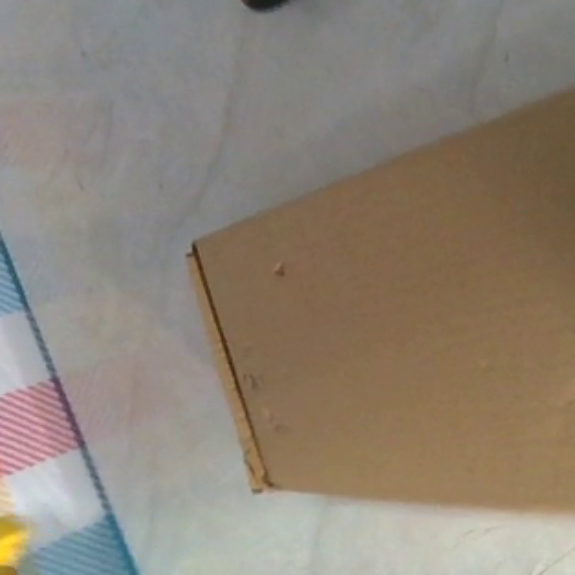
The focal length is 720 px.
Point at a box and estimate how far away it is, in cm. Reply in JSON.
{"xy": [473, 328], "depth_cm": 29.6}
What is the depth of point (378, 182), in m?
0.310
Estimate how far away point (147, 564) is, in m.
0.756
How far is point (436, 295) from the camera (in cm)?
30.6
